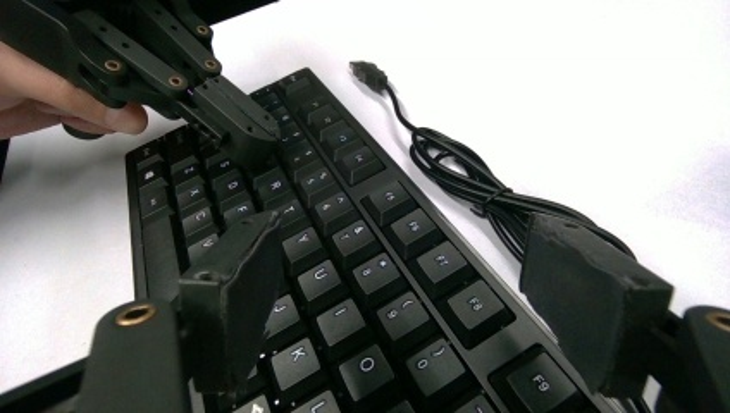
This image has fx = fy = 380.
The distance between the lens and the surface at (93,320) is 6.7 in.
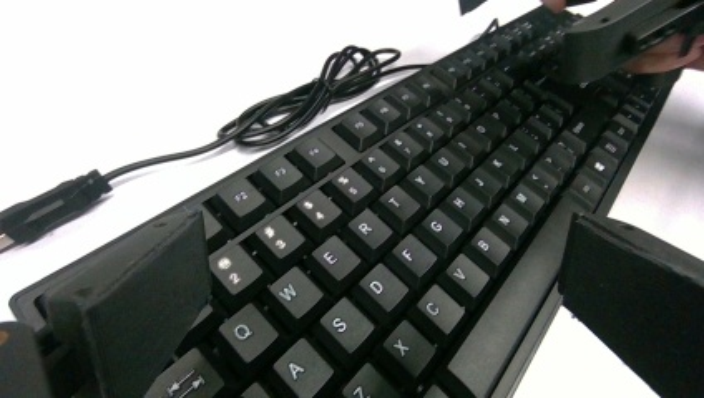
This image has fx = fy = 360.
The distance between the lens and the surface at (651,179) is 8.8 in.
